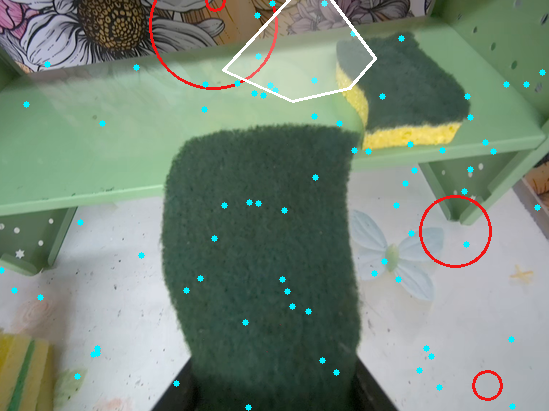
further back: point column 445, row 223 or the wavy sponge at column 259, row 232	Point column 445, row 223
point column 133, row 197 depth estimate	18.4 centimeters
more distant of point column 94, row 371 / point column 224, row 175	Point column 94, row 371
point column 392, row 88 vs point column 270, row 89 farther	Point column 270, row 89
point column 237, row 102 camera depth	22.6 centimeters
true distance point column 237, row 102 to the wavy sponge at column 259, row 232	18.4 centimeters
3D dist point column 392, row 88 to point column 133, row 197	20.5 centimeters
